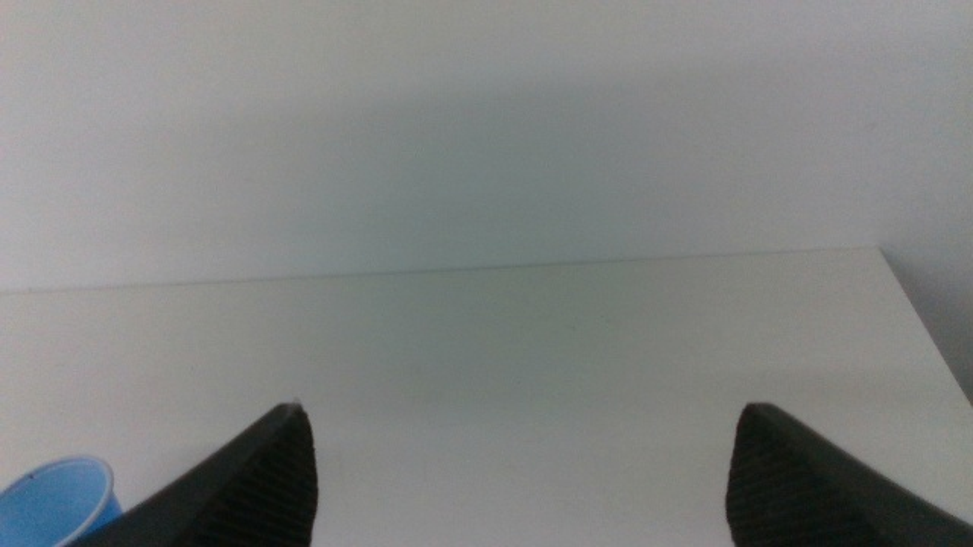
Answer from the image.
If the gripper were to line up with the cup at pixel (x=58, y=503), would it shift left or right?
Pretty sure it's left.
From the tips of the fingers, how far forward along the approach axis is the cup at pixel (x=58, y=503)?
9in along the approach axis.
